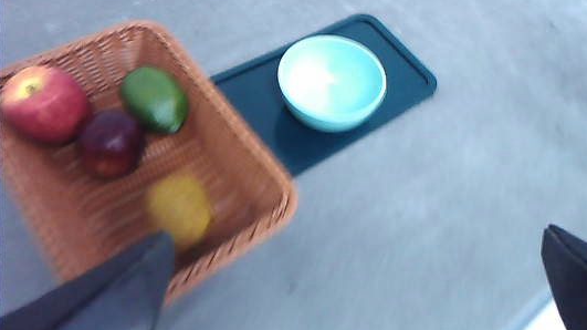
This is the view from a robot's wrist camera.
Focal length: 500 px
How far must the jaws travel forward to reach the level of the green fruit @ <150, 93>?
approximately 37.5 centimeters
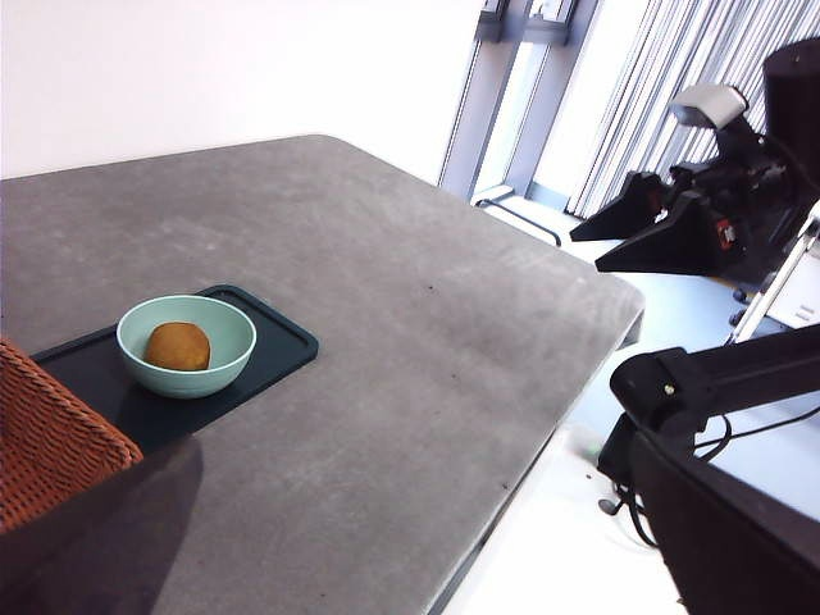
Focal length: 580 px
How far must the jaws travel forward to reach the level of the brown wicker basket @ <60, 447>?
approximately 27.1 centimeters
